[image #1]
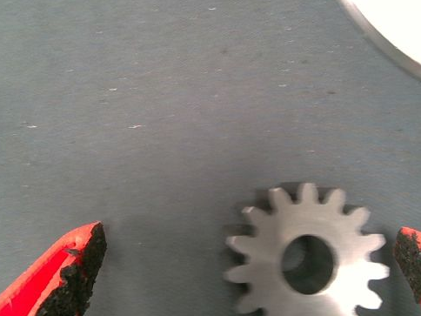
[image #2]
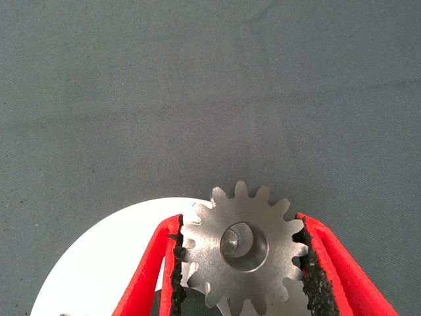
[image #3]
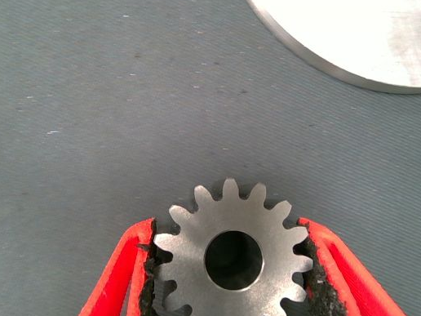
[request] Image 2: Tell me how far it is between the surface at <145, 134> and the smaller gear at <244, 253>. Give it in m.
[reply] 0.091 metres.
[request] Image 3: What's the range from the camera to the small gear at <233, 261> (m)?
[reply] 0.090 metres.
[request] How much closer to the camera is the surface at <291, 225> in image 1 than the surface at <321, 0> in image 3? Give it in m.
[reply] 0.024 metres.
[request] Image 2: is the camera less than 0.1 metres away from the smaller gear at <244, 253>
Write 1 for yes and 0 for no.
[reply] 1
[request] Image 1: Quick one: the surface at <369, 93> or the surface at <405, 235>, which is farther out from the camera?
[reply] The surface at <369, 93>.
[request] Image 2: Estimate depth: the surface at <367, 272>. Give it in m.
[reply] 0.145 metres.
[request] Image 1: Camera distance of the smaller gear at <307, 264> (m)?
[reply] 0.105 metres.
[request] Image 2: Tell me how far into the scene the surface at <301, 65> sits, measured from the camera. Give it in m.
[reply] 0.165 metres.
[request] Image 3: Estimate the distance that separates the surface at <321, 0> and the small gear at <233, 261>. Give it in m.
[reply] 0.096 metres.
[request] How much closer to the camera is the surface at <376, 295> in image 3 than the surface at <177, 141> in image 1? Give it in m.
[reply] 0.045 metres.
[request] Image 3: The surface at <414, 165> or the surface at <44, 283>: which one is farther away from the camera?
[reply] The surface at <414, 165>.
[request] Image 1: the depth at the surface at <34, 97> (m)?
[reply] 0.111 metres.
